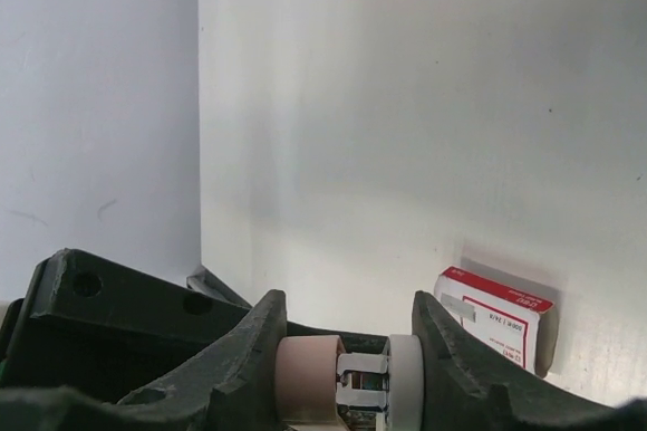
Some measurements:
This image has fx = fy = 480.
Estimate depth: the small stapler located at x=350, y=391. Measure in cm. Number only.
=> 11.8
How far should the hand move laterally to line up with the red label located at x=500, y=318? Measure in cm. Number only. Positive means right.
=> 7.3
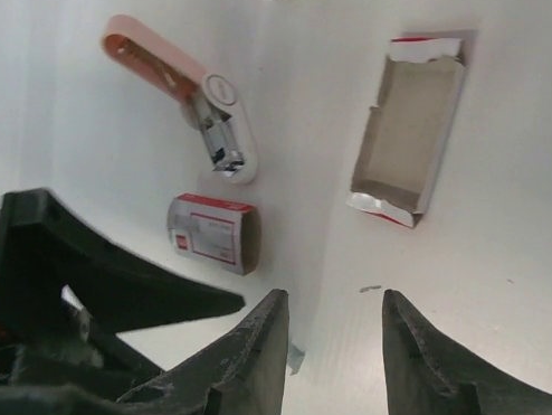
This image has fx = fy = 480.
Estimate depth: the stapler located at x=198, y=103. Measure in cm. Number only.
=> 28.2
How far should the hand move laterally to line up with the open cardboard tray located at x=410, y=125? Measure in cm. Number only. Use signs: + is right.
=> 3.5
